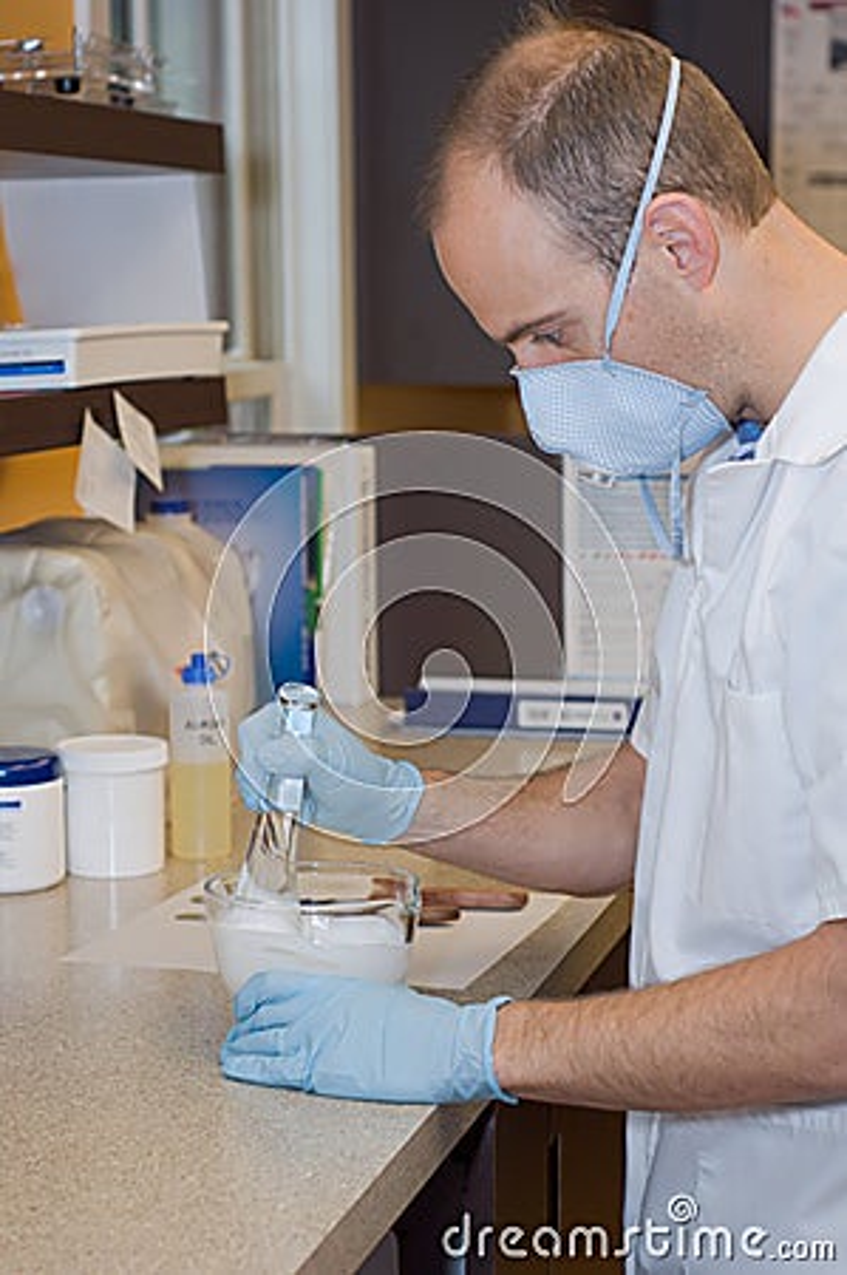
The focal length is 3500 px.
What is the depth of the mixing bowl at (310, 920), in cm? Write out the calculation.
Edges: (206, 922), (418, 908)
Physical span ~ 15.8 cm
Span in the image = sqrt((418 - 206)**2 + (922 - 908)**2) = 212 px
Distance = focal length * physical span / span in the image = 3500 * 15.8 / 212 = 260.8 cm
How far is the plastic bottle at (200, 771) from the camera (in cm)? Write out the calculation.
Edges: (200, 652), (200, 863)
Physical span ~ 18.5 cm
Span in the image = 863 - 652 = 211 px
Distance = focal length * physical span / span in the image = 3500 * 18.5 / 211 = 306.9 cm
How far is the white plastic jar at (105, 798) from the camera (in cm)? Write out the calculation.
Edges: (111, 734), (111, 880)
Physical span ~ 12.4 cm
Span in the image = 880 - 734 = 146 px
Distance = focal length * physical span / span in the image = 3500 * 12.4 / 146 = 297.3 cm
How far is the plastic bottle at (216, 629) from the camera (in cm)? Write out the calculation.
Edges: (158, 496), (254, 705)
Physical span ~ 22.0 cm
Span in the image = sqrt((254 - 158)**2 + (705 - 496)**2) = 230 px
Distance = focal length * physical span / span in the image = 3500 * 22.0 / 230 = 334.8 cm
